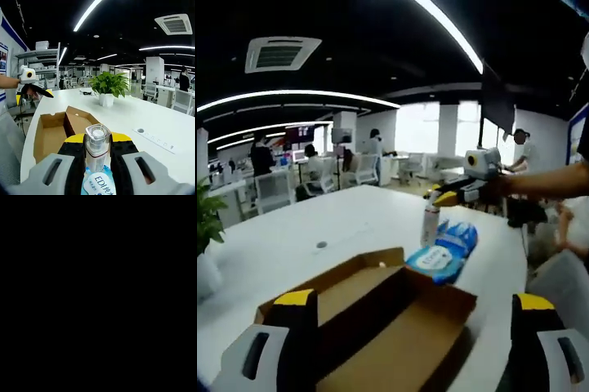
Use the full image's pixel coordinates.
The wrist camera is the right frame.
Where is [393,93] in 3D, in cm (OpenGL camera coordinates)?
(-7.8, 292.9, -430.2)

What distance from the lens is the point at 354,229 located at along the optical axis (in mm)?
655

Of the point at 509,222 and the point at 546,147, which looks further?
the point at 546,147

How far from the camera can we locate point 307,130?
2816 mm

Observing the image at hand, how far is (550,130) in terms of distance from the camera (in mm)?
2506

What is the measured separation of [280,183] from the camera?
1.717 m

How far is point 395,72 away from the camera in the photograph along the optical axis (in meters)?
3.226

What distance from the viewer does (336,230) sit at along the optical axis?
0.647 meters

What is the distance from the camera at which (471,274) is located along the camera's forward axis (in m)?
0.387

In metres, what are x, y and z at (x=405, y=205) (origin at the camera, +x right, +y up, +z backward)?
(0.067, -0.050, -0.918)

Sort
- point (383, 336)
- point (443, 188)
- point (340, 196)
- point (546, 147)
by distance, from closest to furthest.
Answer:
point (383, 336) < point (443, 188) < point (340, 196) < point (546, 147)

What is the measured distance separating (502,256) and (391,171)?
4402 mm

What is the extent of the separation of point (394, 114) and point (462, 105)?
7.388ft

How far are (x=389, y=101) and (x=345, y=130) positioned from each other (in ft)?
7.648

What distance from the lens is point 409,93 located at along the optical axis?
4.158m

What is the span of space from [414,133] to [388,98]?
1409 millimetres

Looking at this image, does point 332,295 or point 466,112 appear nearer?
point 332,295
